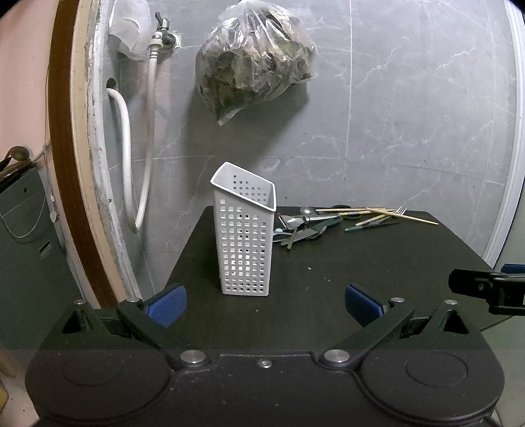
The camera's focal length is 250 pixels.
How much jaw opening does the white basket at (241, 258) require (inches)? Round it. 3 inches.
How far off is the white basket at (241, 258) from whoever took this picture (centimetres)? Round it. 32 centimetres.
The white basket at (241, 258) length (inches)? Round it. 8 inches.
